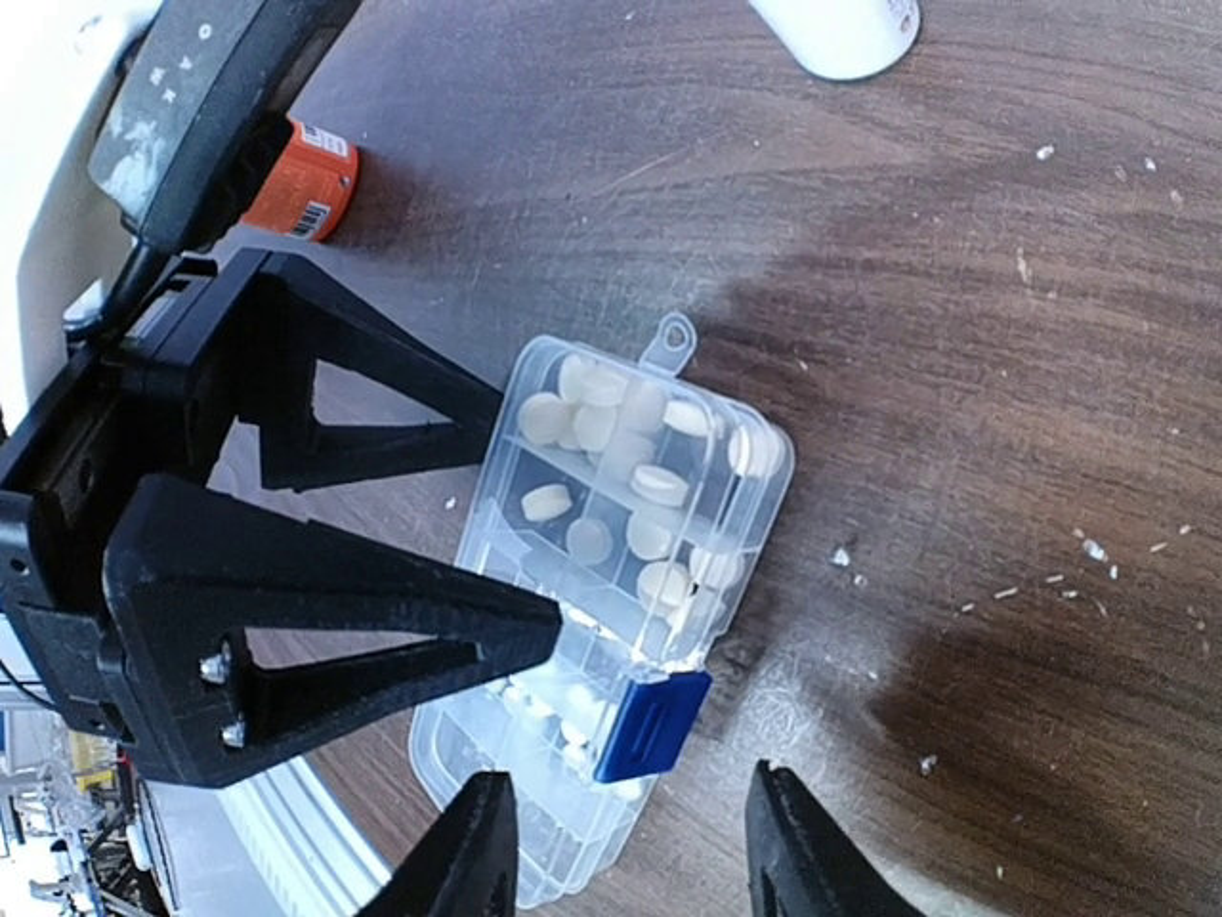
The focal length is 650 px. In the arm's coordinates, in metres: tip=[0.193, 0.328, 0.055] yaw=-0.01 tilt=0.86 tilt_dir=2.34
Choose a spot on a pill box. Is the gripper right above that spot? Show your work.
Pill box: pixel (642, 530)
Going straight down, the gripper lands at: (762, 735)
Error right in the image ≈ -0.018 m
Error up in the image ≈ 0.045 m
Image right, in the arm's axes = (cos(yaw), sin(yaw)) = (cos(-0.01), sin(-0.01)) = (1.000, -0.010)
Image up, in the arm's axes = (-sin(yaw), cos(yaw)) = (0.010, 1.000)
Move = error right * image right + error up * image up = -0.018 * (1.000, -0.010) + 0.045 * (0.010, 1.000) = (-0.018, 0.045) m
New position = tip + move = (0.193, 0.328) + (-0.018, 0.045) = (0.175, 0.373) m
Length of the move = sqrt((-0.018)^2 + 0.045^2) = 0.048 m
Lined up (within 0.02 m)? 0.048 >= 0.02, so no
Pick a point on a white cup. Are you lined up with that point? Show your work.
White cup: pixel (846, 39)
Going straight down, the gripper lands at: (762, 735)
Error right in the image ≈ 0.039 m
Error up in the image ≈ 0.140 m
Image right, in the arm's axes = (cos(yaw), sin(yaw)) = (cos(-0.01), sin(-0.01)) = (1.000, -0.010)
Image up, in the arm's axes = (-sin(yaw), cos(yaw)) = (0.010, 1.000)
Move = error right * image right + error up * image up = 0.039 * (1.000, -0.010) + 0.140 * (0.010, 1.000) = (0.040, 0.140) m
New position = tip + move = (0.193, 0.328) + (0.040, 0.140) = (0.233, 0.468) m
Length of the move = sqrt(0.040^2 + 0.140^2) = 0.146 m
Lined up (within 0.02 m)? 0.146 >= 0.02, so no
